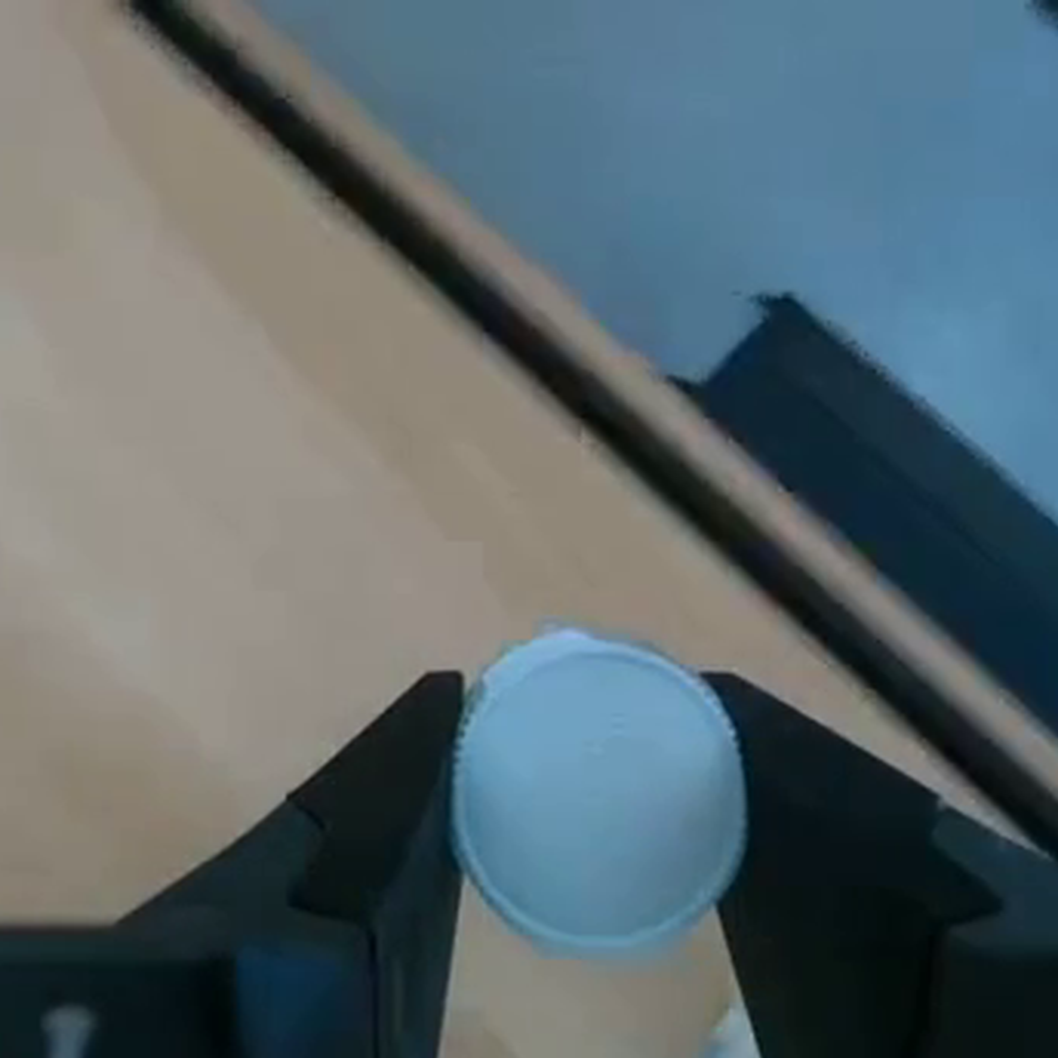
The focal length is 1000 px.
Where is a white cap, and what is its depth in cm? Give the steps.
Location: (601, 801)
Endpoints: (599, 638), (599, 954)
Size in the image = 954 - 638 = 316 px
True size ~ 2.7 cm
Distance = focal length * true size / size in the image = 1000 * 2.7 / 316 = 8.5 cm
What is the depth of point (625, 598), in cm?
17.6
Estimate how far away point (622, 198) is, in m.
1.15
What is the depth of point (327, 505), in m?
0.17
